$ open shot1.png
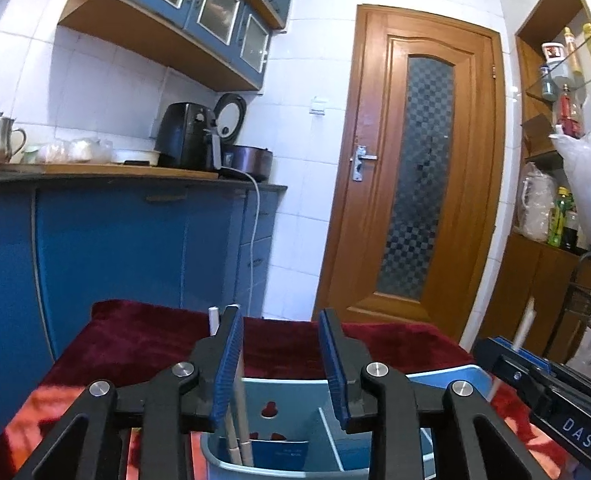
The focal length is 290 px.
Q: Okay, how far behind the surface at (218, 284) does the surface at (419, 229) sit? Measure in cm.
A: Around 26.5 centimeters.
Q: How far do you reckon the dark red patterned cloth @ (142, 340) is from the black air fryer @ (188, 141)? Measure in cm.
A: Around 87.3 centimeters.
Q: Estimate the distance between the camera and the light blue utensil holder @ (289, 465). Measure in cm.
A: Around 15.0 centimeters.
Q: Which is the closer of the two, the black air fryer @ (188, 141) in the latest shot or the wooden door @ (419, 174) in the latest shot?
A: The black air fryer.
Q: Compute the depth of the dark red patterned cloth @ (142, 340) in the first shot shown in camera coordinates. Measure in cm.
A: Around 30.3 centimeters.
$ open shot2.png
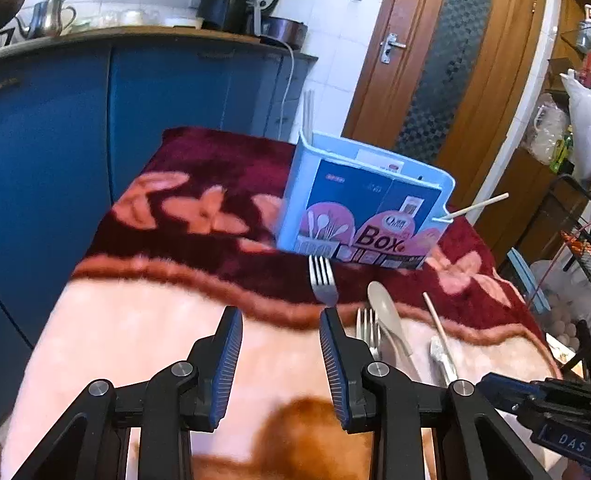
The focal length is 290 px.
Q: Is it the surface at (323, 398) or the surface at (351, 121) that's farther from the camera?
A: The surface at (351, 121).
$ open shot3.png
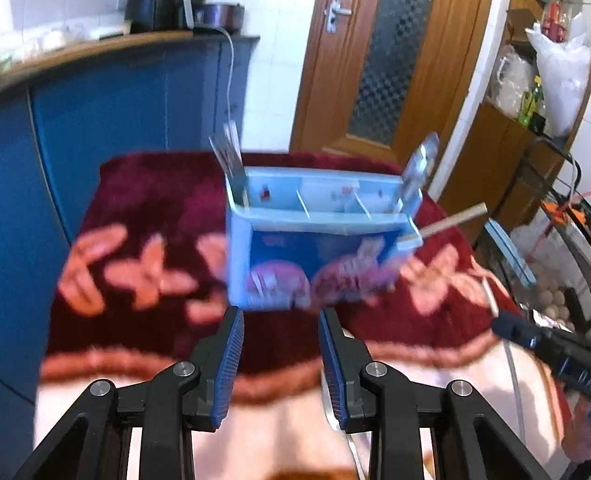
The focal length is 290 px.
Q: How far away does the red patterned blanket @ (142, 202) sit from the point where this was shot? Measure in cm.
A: Around 34.5 centimeters.
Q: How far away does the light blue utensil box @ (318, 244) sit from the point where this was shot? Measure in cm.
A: Around 20.7 centimeters.
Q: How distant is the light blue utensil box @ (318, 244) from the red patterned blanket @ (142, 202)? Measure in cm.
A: Around 26.8 centimeters.
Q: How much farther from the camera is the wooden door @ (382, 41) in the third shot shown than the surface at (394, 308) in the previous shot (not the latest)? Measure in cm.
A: 85.5 centimeters.
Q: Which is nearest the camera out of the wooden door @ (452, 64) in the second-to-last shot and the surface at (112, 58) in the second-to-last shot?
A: The surface at (112, 58) in the second-to-last shot.
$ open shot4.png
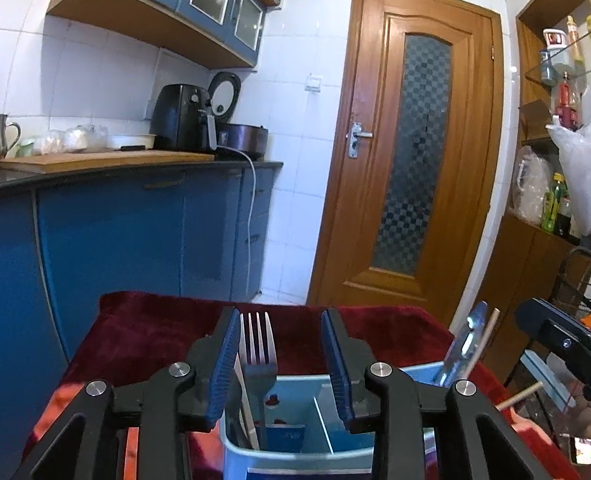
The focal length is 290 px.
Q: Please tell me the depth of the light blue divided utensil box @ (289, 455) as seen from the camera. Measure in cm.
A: Around 11.5 centimeters.
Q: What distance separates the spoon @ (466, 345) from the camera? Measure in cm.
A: Around 19.3 centimeters.
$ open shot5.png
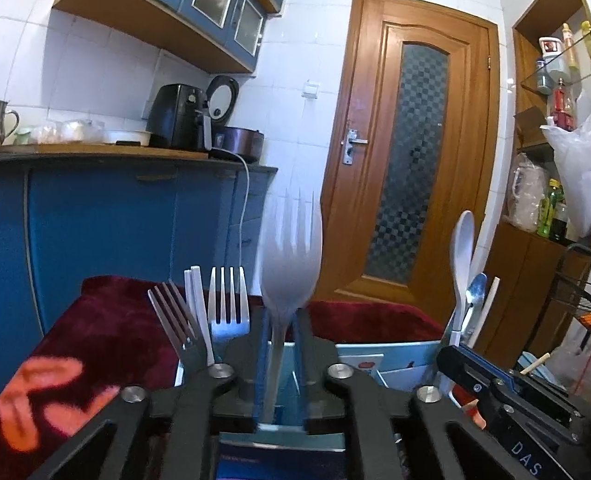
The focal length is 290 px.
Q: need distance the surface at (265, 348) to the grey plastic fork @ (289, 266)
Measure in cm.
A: Around 4.2 centimeters.
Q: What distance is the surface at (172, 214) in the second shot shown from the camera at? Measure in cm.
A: Around 30.3 centimeters.
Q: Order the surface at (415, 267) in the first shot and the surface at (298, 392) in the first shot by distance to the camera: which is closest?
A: The surface at (298, 392) in the first shot.
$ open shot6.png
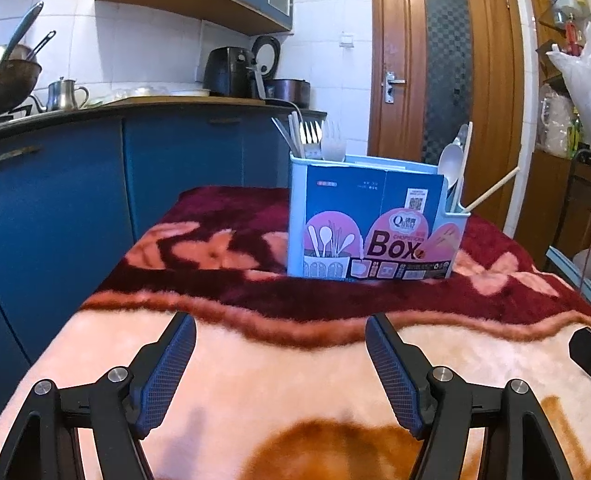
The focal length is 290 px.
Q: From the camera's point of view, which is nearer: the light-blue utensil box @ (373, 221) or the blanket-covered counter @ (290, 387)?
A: The blanket-covered counter.
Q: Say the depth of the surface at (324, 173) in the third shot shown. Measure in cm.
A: Around 26.0 centimeters.
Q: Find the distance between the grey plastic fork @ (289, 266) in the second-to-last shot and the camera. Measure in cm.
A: Around 12.5 centimeters.
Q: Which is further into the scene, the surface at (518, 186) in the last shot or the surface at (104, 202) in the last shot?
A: The surface at (518, 186) in the last shot.
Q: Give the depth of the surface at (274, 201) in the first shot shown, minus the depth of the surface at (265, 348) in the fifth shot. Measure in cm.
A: 137.1 centimeters.
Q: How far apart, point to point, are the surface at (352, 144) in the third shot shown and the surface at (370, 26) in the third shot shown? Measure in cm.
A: Around 66.5 centimeters.
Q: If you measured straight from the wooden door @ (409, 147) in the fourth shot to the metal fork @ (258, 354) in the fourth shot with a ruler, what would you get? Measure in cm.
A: Around 136.2 centimeters.
